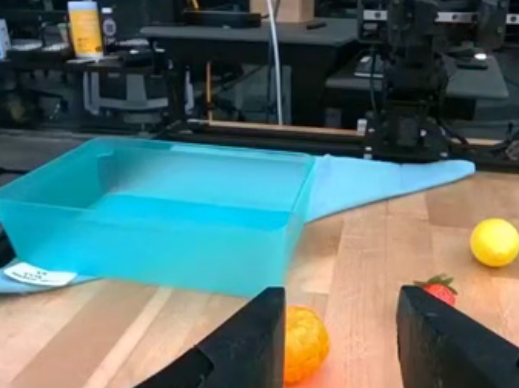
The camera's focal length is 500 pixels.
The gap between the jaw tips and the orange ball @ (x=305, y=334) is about 0.202 meters.
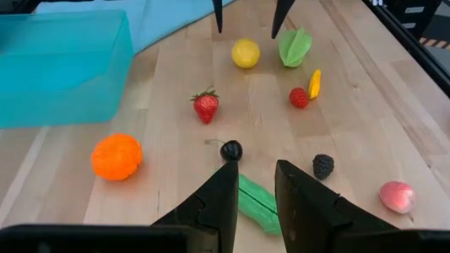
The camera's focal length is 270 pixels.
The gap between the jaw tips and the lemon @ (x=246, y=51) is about 0.321 meters.
